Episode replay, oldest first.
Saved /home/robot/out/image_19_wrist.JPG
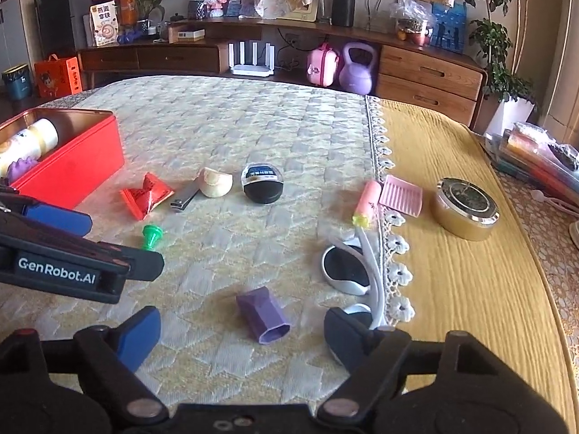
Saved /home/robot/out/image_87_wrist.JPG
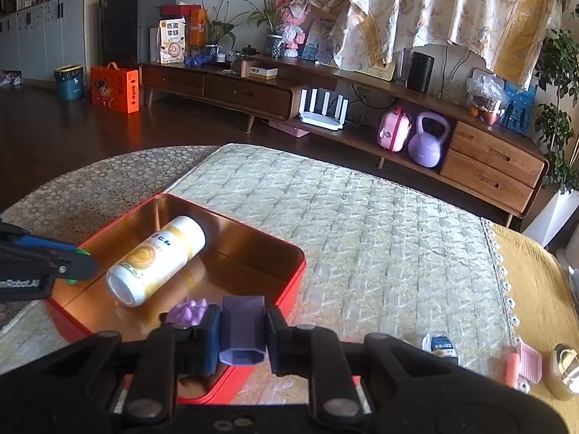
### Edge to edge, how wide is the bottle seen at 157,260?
4.5 cm.

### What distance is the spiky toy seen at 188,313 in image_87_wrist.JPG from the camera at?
24.9 cm.

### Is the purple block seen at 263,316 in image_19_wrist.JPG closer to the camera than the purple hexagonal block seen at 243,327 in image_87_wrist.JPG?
No.

